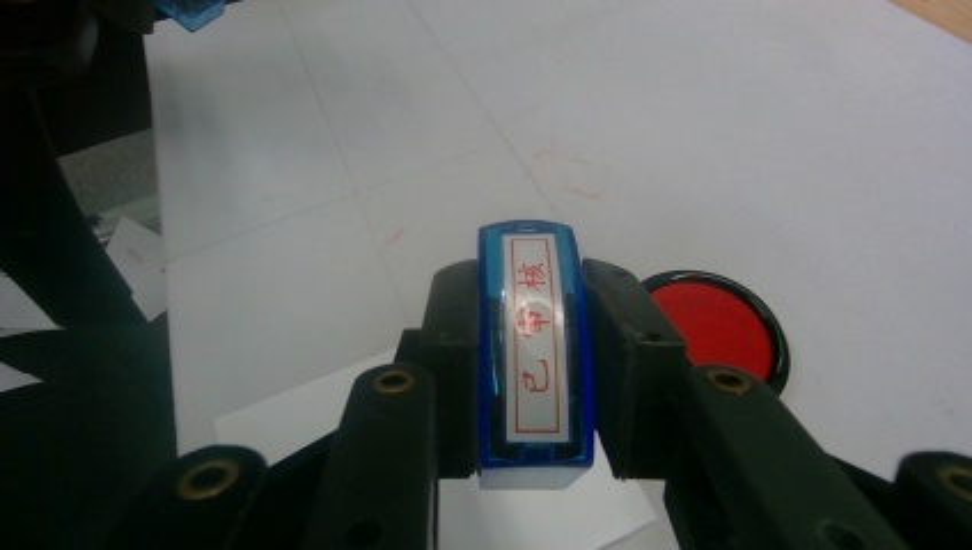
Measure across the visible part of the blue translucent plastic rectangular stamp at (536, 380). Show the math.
Physical span: about 4.6 cm
Opposite edges: (536, 221), (536, 486)
Span in pixels = 486 - 221 = 265 px
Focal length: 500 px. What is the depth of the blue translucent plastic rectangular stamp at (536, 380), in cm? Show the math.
Depth = focal length * physical span / span in pixels = 500 * 4.6 / 265 = 8.7 cm
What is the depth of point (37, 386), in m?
0.26
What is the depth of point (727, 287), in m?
0.21
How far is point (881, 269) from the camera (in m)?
0.23
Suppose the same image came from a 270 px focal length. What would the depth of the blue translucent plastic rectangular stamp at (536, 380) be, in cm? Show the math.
Depth = focal length * physical span / span in pixels = 270 * 4.6 / 265 = 4.7 cm
